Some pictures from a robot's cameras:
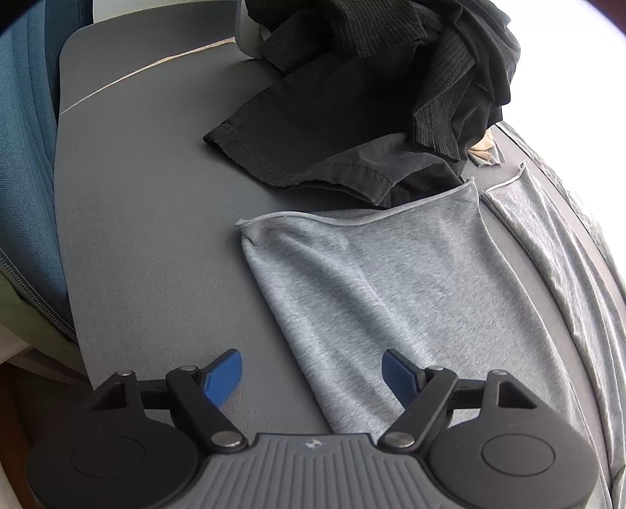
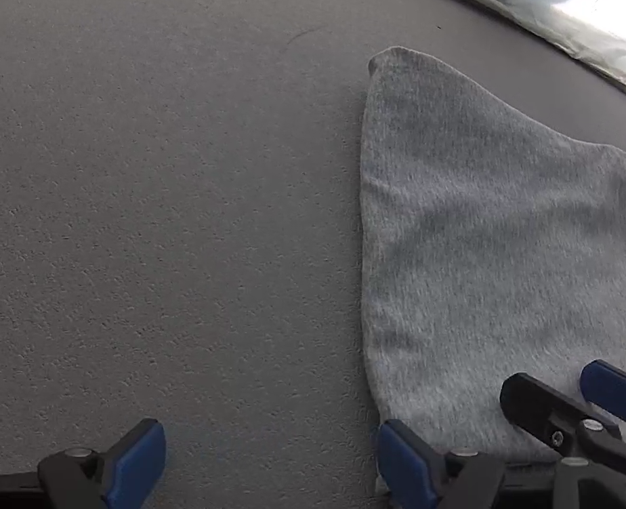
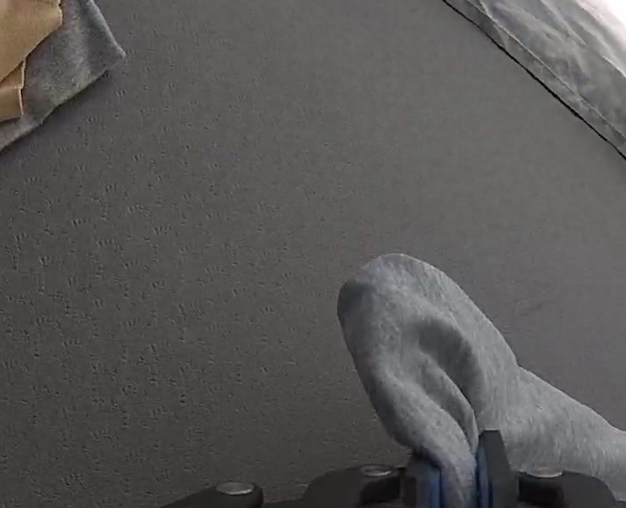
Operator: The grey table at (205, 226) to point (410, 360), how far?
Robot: The segment joining the grey table at (205, 226) and point (410, 360) has a length of 13.9 centimetres.
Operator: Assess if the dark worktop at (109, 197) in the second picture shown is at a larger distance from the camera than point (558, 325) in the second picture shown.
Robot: No.
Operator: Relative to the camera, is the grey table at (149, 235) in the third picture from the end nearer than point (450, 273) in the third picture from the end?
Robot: Yes.
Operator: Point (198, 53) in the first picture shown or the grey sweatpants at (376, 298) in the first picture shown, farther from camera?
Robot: Between point (198, 53) in the first picture shown and the grey sweatpants at (376, 298) in the first picture shown, the greater distance from the camera belongs to point (198, 53) in the first picture shown.
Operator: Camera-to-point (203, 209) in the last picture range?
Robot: Point (203, 209) in the last picture has a depth from the camera of 25.7 centimetres.
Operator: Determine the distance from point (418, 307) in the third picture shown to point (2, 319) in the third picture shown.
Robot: The Euclidean distance from point (418, 307) in the third picture shown to point (2, 319) in the third picture shown measures 15.1 centimetres.
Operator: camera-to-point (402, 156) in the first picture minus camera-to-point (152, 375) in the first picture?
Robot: Seen from the camera, point (402, 156) in the first picture lies further off than point (152, 375) in the first picture by about 6.5 centimetres.
